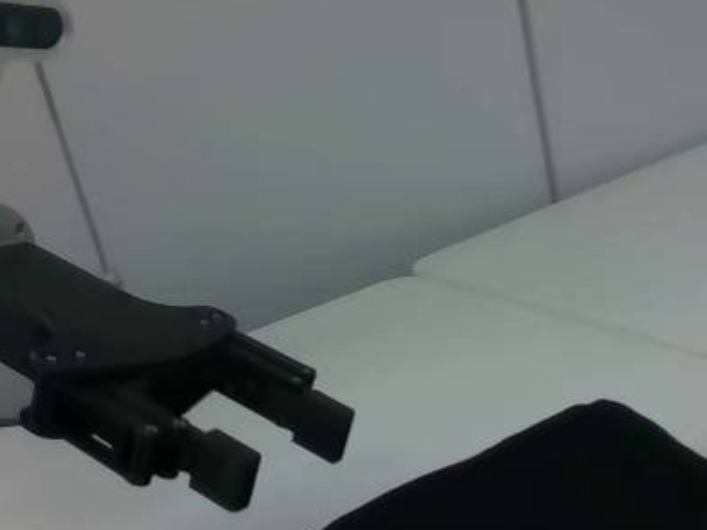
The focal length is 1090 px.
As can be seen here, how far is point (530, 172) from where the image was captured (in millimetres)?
996

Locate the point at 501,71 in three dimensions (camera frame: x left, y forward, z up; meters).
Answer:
(-0.129, 0.965, 0.168)

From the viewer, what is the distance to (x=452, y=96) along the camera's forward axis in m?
0.947

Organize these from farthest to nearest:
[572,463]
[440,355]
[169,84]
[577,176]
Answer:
[577,176] > [169,84] > [440,355] > [572,463]

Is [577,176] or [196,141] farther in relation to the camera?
[577,176]

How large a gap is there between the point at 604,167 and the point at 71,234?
1.640 feet

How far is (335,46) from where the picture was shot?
2.924 feet

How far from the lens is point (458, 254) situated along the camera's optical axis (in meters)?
0.919

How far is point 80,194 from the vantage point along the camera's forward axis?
0.817 meters

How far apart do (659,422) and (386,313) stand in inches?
11.66

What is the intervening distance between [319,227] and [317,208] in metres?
0.015

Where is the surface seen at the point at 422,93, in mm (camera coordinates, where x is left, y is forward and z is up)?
(-58, 933, 145)

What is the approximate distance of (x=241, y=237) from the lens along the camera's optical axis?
2.889 ft

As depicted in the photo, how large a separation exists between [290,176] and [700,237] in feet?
1.051

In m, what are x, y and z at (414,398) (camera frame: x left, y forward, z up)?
(-0.037, 0.646, -0.080)

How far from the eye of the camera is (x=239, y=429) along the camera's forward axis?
0.660 m

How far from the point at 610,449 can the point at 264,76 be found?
458 mm

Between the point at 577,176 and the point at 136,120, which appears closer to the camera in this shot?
the point at 136,120

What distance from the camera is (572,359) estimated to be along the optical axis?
64.8 centimetres

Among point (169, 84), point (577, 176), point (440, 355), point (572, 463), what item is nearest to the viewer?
point (572, 463)

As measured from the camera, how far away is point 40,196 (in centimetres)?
80.5

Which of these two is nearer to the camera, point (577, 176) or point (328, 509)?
point (328, 509)

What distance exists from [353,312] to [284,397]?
418mm
